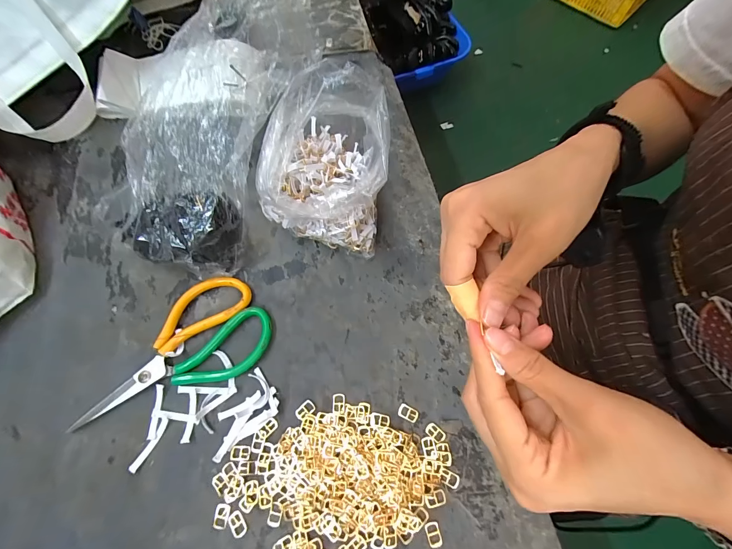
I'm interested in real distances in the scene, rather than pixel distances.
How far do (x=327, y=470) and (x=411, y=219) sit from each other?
27.1cm

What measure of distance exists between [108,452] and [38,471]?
0.203 feet

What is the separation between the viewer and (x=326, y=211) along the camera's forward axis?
0.297m

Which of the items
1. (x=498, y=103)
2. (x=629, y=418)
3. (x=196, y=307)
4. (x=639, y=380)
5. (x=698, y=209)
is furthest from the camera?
(x=498, y=103)

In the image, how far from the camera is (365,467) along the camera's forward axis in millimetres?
282

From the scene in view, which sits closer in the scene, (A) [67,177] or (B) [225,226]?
(B) [225,226]

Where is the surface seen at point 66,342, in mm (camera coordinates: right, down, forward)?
(-303, 69, 322)

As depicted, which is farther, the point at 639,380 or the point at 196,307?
the point at 196,307

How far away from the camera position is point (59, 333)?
0.325 m

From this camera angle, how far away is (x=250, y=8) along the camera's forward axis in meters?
0.307

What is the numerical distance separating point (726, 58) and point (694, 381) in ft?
0.766

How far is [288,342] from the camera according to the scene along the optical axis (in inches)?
12.80

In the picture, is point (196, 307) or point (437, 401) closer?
point (437, 401)

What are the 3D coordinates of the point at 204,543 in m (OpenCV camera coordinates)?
(-0.135, 0.226, 0.267)

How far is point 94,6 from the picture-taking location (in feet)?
1.147

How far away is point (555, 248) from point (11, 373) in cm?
48.3

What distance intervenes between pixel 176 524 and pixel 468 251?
328 mm

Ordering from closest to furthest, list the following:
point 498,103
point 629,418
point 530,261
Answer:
point 629,418, point 530,261, point 498,103

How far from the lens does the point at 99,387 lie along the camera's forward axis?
1.009 ft

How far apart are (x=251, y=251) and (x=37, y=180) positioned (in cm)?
28.0

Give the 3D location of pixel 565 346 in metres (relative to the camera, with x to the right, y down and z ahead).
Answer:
(0.202, 0.073, 0.323)

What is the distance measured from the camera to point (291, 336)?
1.074 ft

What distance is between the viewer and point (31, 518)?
10.72 inches
